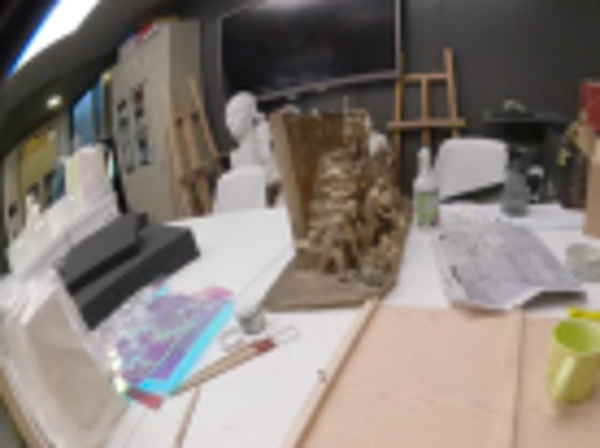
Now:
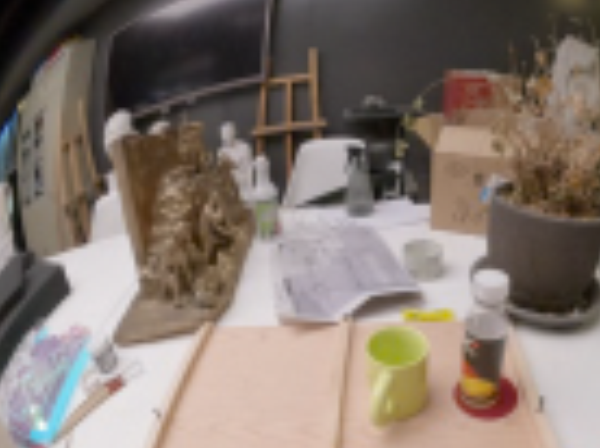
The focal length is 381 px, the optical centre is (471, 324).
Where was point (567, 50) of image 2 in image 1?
out of view
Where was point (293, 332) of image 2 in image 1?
[464, 316]
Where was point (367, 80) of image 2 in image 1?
[503, 84]
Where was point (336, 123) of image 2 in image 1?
[475, 124]
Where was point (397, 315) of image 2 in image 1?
[563, 311]
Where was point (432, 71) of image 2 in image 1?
[561, 79]
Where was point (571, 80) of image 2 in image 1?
out of view
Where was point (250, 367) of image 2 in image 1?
[422, 343]
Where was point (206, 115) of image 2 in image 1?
[338, 104]
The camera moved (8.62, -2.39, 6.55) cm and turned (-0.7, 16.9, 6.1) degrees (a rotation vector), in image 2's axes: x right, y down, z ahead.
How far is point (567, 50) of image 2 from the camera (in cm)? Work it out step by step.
Match in image 1: out of view, so can't triangulate
Estimated depth ≈ 180.6 cm
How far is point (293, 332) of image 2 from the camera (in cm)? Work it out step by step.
Match in image 1: (464, 316)
Lens distortion: too large to triangulate
Estimated depth ≈ 60.1 cm
